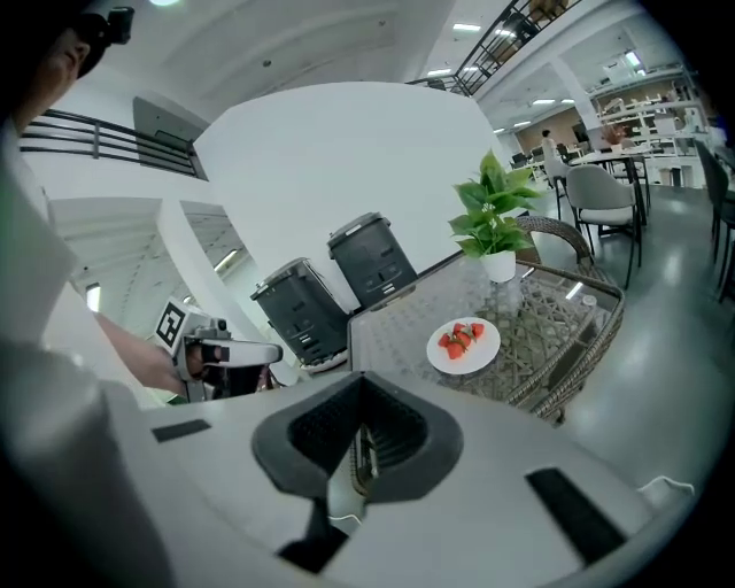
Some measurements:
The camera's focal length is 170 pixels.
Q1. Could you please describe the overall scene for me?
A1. This is a wide fisheye view of a bright, open indoor space with white walls and an upper level behind dark railings. A woven table with a glass top holds a plate of red strawberries and a leafy green plant in a white pot, with two dark cases nearby. A person stands at the left with a device at their hand, and chairs, tables and shelves fill the background on the right.

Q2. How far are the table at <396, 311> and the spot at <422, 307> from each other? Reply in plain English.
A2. I'd say 10.0 centimetres.

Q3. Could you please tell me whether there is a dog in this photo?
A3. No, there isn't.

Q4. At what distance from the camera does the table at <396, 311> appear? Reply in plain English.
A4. Depth: 63.1 centimetres.

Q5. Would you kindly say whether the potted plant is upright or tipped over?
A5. It is upright.

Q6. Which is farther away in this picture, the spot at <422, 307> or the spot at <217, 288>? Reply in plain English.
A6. The spot at <217, 288> is further away.

